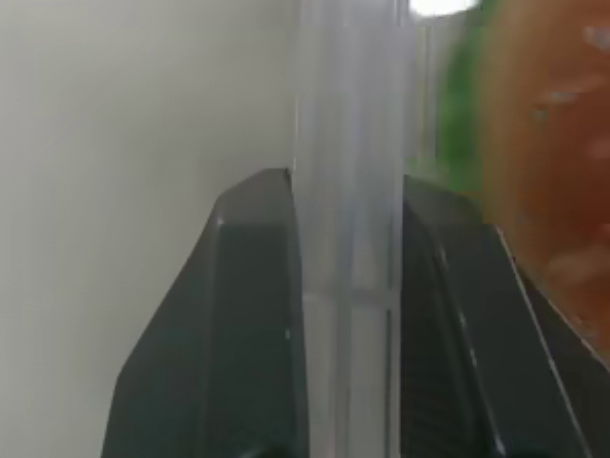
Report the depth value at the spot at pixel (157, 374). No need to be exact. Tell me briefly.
It's 7 centimeters away.
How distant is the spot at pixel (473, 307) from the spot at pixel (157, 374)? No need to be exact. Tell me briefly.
Around 3 centimeters.
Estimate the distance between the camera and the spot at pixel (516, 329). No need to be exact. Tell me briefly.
The depth is 7 centimeters.
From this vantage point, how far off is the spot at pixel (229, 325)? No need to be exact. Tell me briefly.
7 centimeters from the camera.
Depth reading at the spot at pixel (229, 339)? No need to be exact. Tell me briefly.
I'd estimate 7 centimeters.
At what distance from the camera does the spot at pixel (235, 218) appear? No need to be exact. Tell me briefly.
8 centimeters or so.
